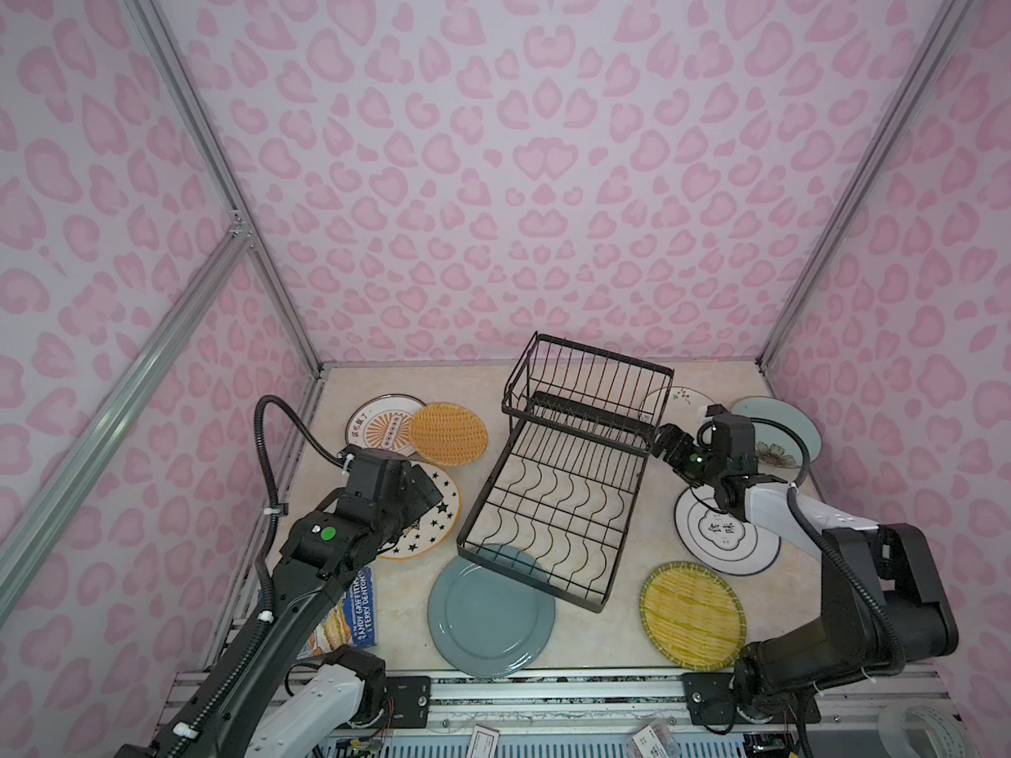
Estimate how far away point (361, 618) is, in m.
0.811
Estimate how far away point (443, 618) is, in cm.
82.2
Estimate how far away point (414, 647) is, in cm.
80.5
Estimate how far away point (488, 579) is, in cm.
87.0
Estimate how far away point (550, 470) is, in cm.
99.8
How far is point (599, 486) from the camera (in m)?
0.972
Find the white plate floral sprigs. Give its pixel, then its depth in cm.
(683, 407), 88.9 cm
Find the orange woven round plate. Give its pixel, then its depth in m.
(446, 434), 1.065 m
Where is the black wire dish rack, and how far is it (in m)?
(555, 515), 0.933 m
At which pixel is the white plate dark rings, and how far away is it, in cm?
(726, 543), 91.4 cm
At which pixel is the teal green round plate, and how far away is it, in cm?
(503, 628), 81.4 cm
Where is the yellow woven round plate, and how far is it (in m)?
(694, 618), 0.826 m
